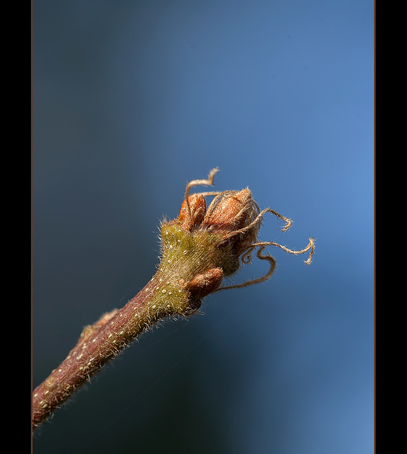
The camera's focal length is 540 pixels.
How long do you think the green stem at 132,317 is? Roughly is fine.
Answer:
2 cm.
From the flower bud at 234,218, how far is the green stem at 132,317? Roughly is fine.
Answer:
1 cm.
